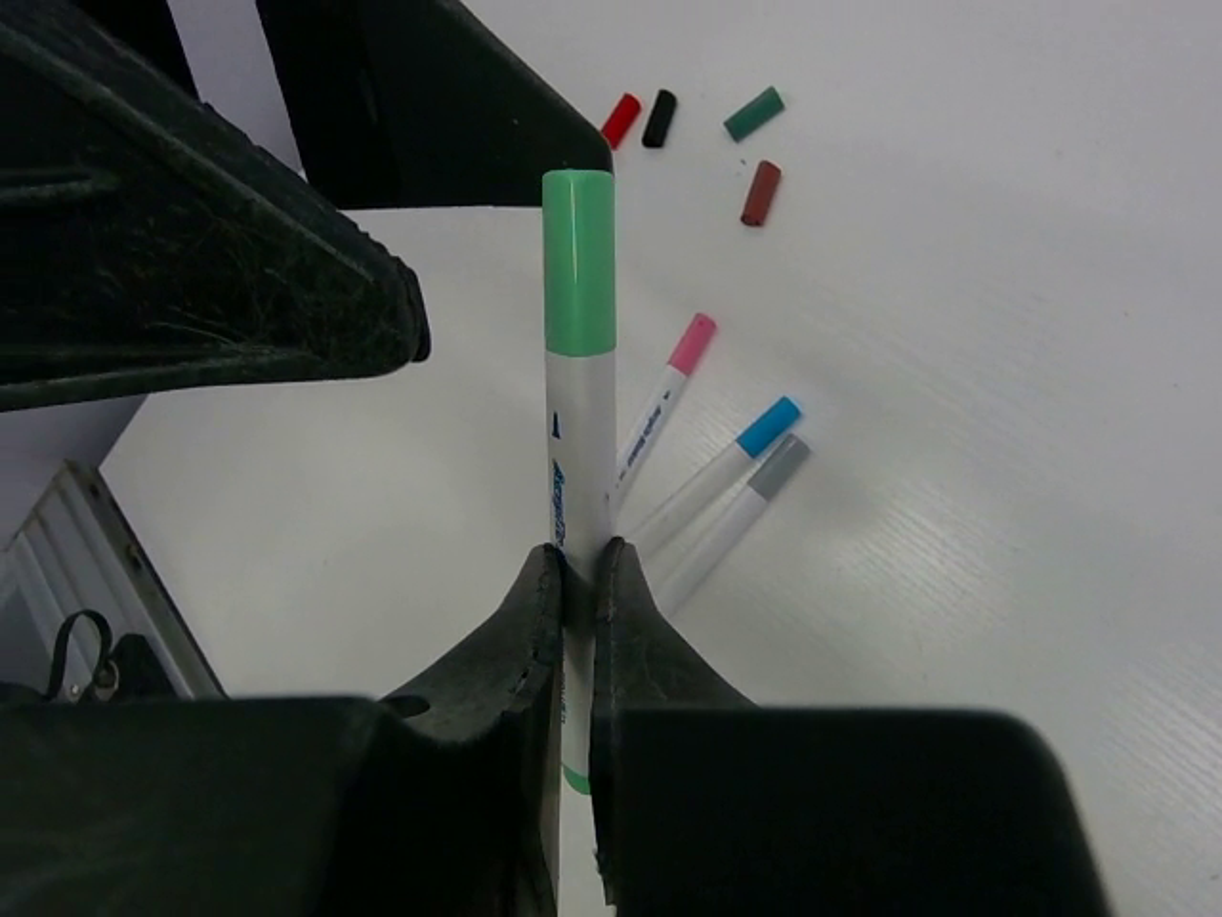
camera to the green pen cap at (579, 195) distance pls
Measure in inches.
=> It's roughly 4.7 inches from the lens.
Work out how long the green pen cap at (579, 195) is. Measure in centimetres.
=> Roughly 2.9 centimetres at its longest.
